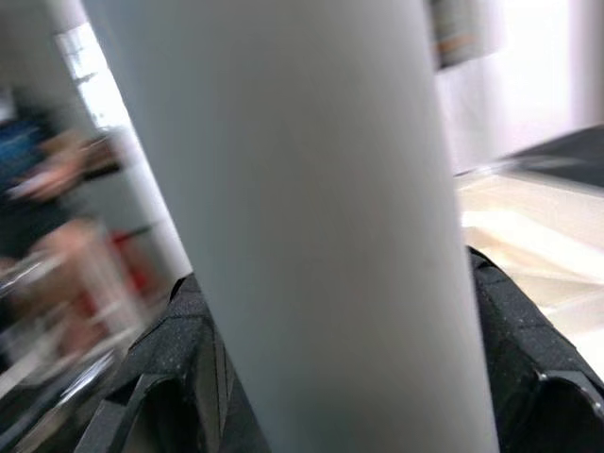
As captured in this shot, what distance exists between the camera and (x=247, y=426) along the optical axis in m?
0.07

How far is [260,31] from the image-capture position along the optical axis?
1.61 inches

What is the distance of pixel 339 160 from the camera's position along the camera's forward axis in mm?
45

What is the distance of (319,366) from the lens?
0.175ft

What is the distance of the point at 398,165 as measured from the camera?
4.7 cm

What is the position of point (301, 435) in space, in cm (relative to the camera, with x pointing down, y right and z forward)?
(3.3, 0.0, 5.9)

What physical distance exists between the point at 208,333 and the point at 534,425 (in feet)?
0.17

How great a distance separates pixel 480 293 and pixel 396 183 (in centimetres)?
3.5

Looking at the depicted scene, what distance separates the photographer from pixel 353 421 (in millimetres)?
56

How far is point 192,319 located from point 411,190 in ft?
0.14

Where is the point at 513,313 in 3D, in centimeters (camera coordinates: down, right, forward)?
(1.6, 3.6, 6.4)

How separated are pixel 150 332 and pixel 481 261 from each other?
64mm

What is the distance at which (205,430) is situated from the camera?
6.4 centimetres

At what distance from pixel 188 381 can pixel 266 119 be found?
0.04m

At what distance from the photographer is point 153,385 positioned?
58 millimetres

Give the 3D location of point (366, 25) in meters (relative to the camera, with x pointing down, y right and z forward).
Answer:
(-0.022, 0.007, 0.042)

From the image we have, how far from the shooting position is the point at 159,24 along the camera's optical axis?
0.04 meters

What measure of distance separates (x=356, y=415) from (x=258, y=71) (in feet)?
0.16
